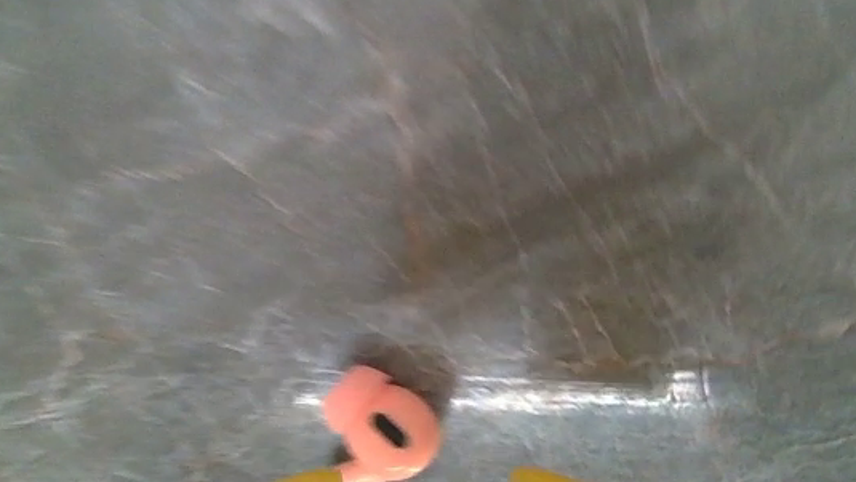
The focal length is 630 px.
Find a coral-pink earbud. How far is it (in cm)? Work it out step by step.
Location: (388, 426)
Edges: (367, 367), (397, 480)
Apparent size = √((397 − 367)² + (480 − 367)²) = 117 px
Physical size ≈ 2.0 cm
Distance = focal length × physical size / apparent size = 630 × 2.0 / 117 = 10.8 cm
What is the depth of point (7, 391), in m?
0.141
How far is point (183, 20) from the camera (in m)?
0.100
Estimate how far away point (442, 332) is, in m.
0.110
